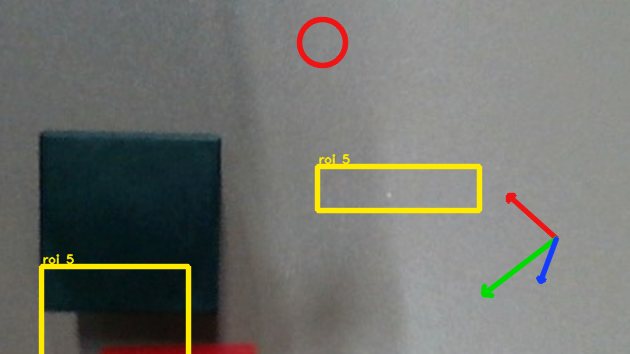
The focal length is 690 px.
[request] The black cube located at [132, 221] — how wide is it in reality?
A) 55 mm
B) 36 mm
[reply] B
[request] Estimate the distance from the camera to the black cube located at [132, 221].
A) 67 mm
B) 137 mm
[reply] B
